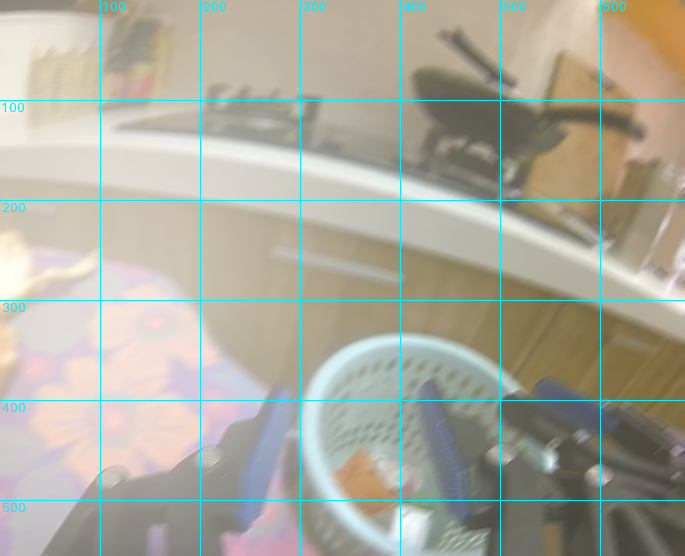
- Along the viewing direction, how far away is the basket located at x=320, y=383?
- In this image, the depth of the basket located at x=320, y=383 is roughly 0.309 meters.
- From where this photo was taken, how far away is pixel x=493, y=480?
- Measured from the camera, pixel x=493, y=480 is 0.066 meters away.
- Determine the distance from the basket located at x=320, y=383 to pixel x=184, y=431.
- The direct distance between the basket located at x=320, y=383 and pixel x=184, y=431 works out to 0.153 meters.
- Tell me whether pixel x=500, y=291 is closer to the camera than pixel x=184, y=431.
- No
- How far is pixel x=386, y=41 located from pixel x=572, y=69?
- The distance of pixel x=386, y=41 from pixel x=572, y=69 is about 0.516 meters.
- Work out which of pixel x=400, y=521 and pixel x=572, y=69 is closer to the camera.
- Between pixel x=572, y=69 and pixel x=400, y=521, the nearer to the camera turns out to be pixel x=400, y=521.
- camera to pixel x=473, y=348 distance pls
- The camera sees pixel x=473, y=348 at a depth of 0.430 meters.
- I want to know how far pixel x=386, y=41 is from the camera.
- Looking through the camera, pixel x=386, y=41 is about 0.709 meters away.
